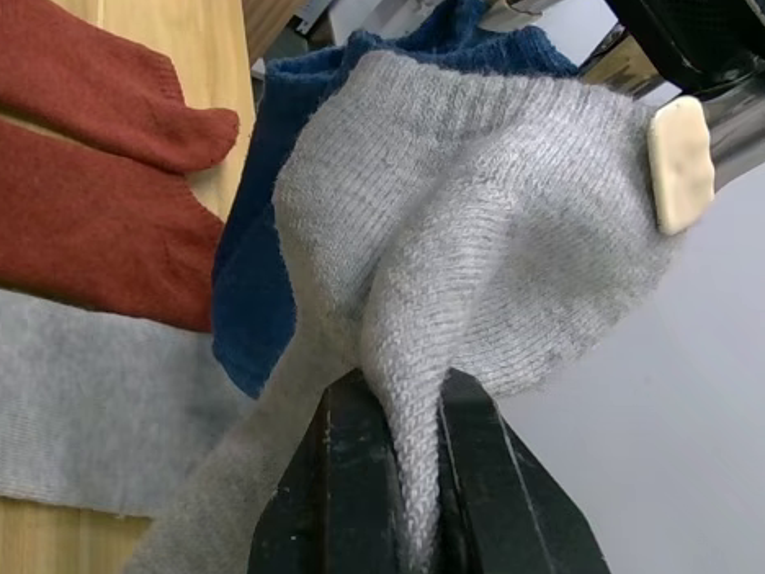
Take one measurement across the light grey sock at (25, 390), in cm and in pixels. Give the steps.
Physical span ≈ 7.7 cm
Edge pixels: (9, 496), (40, 299)
Span in pixels = √((40 - 9)² + (496 - 299)²) = 199 px
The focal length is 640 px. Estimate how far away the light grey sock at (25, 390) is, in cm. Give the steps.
Distance = focal length × physical span / span in pixels = 640 × 7.7 / 199 = 24.8 cm
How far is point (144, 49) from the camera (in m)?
0.364
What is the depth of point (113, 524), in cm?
24.5
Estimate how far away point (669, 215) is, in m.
0.101
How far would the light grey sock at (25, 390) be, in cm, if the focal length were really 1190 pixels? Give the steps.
Distance = focal length × physical span / span in pixels = 1190 × 7.7 / 199 = 46.0 cm
